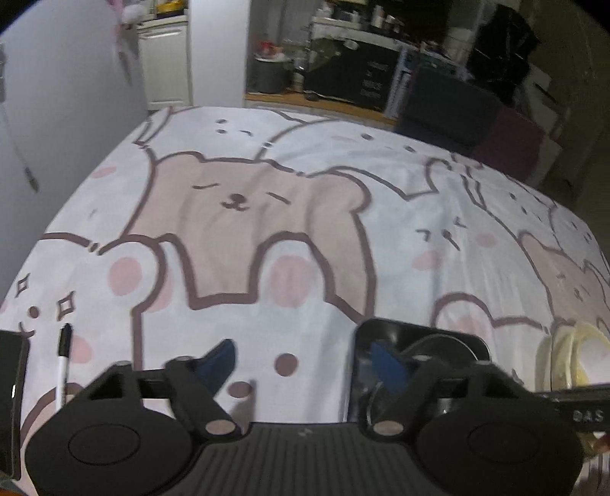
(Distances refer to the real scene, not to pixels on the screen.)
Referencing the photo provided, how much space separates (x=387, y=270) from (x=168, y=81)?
2.32 meters

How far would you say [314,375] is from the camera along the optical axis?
0.23 metres

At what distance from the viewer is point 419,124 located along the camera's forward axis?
1013 mm

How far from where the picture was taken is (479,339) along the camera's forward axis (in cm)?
21.4

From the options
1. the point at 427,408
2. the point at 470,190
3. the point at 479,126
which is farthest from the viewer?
the point at 479,126

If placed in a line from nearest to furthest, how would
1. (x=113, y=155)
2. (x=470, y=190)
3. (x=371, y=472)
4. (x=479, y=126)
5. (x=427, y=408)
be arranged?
1. (x=371, y=472)
2. (x=427, y=408)
3. (x=113, y=155)
4. (x=470, y=190)
5. (x=479, y=126)

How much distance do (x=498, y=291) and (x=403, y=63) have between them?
185.2cm

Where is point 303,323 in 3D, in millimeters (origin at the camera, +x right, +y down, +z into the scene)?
(-2, 41, 260)

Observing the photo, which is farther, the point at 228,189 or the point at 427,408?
the point at 228,189

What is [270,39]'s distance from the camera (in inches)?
63.04

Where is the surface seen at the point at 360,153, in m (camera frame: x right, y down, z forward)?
(0.094, -0.213, 0.446)

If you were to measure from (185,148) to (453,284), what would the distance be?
43.8 cm

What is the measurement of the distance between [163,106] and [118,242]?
2258 millimetres

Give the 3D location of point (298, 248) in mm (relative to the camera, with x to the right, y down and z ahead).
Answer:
(-7, -34, 309)

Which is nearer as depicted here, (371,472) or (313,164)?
(371,472)

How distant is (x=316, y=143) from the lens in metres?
0.45

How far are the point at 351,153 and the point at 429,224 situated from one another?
18.1cm

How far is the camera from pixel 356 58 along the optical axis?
1479 mm

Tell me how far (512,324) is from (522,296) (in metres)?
0.06

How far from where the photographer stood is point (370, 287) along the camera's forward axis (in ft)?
0.96

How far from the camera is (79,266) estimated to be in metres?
0.26

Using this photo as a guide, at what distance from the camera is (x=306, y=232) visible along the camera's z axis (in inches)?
12.76

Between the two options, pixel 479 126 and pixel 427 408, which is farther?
pixel 479 126
